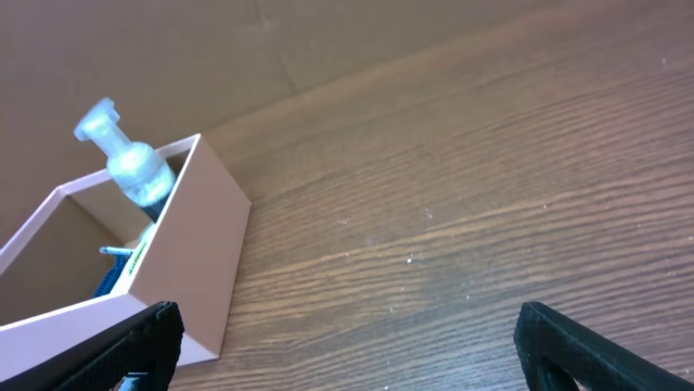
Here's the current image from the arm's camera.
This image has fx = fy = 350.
Input: Would the box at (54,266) remain out ahead of the end effector after it moves 0.1 m forward?
A. Yes
B. No
Output: A.
Input: Estimate the distance between the fingertips and the bottle.
A. 0.282 m
B. 0.528 m
Output: A.
Input: sideways offset the box vs gripper
A. right 0.299 m
B. left 0.299 m
Output: B.
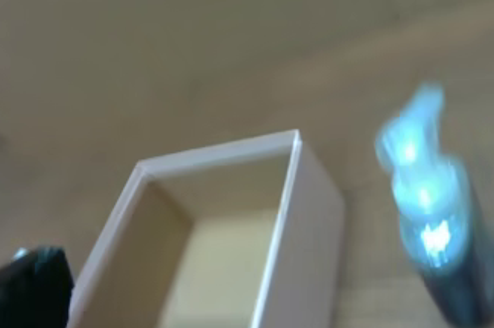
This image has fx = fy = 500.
Input: Would the box at (205,283) remain out ahead of the end effector after it moves 0.14 m forward?
A. No
B. Yes
Output: B.
Input: Estimate the distance between the fingertips and the bottle.
A. 0.877 m
B. 0.549 m
C. 0.343 m
D. 0.215 m
Output: D.
Input: sideways offset the box at (205,283) vs gripper
A. left 0.092 m
B. right 0.092 m
Output: A.
